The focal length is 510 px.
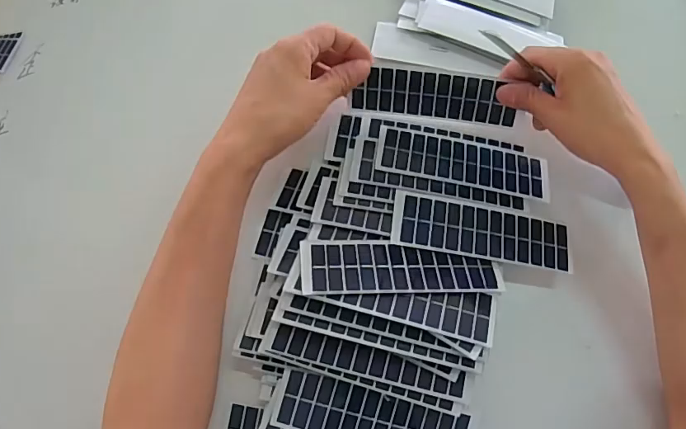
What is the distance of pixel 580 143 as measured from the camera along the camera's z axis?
0.991 feet

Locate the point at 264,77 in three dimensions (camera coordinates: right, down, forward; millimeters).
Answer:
(-51, -92, 329)

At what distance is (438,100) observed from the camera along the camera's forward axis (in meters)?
0.408

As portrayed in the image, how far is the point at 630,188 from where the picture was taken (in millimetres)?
291

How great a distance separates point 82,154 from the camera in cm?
41.9

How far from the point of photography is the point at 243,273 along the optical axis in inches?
14.50

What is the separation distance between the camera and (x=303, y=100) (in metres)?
0.330

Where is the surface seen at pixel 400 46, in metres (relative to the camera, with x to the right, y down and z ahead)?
(0.048, -0.147, 0.424)

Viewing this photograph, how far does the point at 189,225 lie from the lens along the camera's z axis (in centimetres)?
30.3

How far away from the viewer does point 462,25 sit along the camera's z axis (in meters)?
0.415

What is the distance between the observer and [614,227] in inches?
14.59
